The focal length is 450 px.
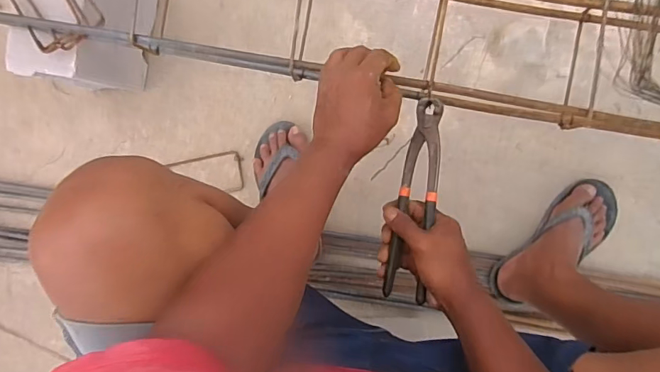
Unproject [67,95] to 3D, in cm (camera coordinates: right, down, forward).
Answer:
(-48.2, -16.6, 82.5)

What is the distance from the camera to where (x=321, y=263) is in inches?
31.79

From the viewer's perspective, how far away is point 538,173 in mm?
787

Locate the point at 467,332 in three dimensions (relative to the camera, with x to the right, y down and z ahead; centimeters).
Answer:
(13.1, 14.0, 43.0)

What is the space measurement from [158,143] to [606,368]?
733 mm

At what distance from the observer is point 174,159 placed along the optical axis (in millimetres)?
813

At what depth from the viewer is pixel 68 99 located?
32.47 inches

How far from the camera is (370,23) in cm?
77.5

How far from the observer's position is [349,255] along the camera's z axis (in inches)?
31.70

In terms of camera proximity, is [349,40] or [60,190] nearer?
[60,190]

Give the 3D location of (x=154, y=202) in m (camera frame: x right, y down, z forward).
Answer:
(-0.135, 0.013, 0.345)

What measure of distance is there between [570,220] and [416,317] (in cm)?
30.1

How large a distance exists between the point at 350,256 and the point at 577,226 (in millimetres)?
375

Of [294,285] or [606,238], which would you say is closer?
[294,285]

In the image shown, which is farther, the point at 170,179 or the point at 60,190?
the point at 170,179

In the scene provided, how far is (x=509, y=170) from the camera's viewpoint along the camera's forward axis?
793 millimetres

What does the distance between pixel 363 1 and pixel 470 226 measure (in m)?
0.44

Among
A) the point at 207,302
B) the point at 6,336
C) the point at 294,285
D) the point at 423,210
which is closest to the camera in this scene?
the point at 207,302

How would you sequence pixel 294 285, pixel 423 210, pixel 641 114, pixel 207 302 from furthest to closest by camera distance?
pixel 641 114
pixel 423 210
pixel 294 285
pixel 207 302

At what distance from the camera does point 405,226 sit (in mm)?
485

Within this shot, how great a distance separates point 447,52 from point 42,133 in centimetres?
75.2

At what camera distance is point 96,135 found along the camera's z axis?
2.723 ft

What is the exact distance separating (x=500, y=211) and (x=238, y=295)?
595mm
